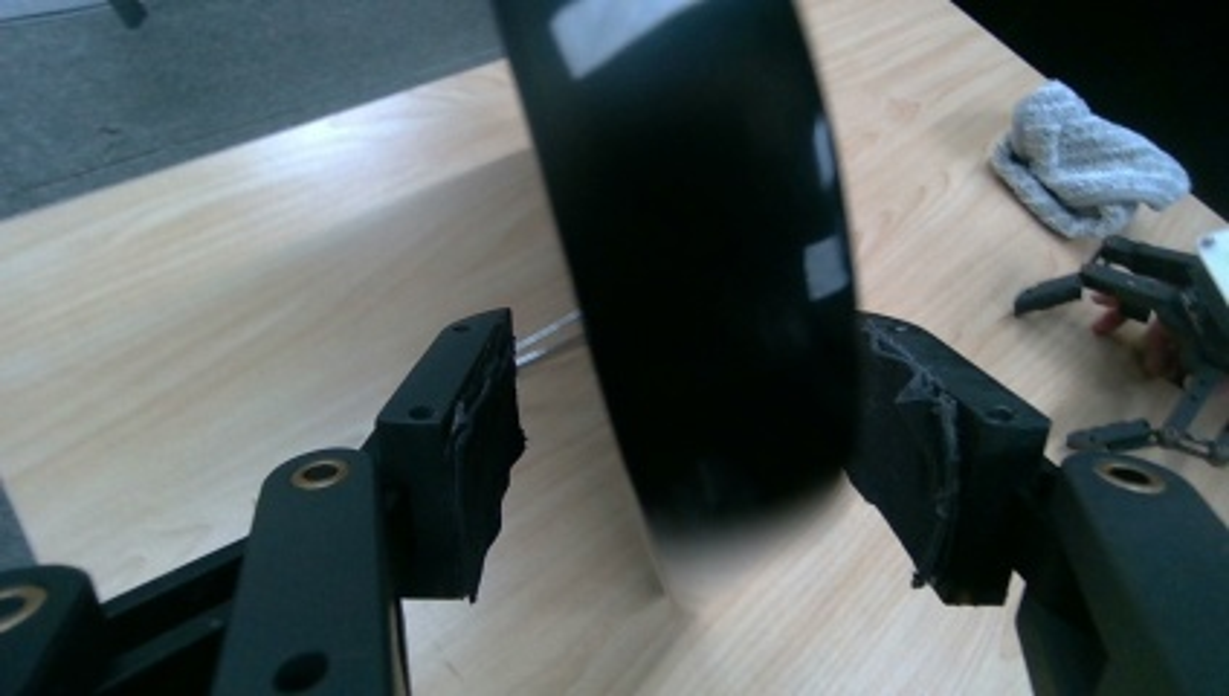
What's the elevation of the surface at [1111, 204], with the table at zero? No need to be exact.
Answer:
4 cm.
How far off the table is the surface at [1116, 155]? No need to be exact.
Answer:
5 cm.
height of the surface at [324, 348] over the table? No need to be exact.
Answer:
0 cm.
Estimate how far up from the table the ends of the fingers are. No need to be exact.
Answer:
21 cm.
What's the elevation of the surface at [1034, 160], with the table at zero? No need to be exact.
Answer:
3 cm.
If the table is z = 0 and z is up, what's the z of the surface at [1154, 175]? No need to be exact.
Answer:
6 cm.
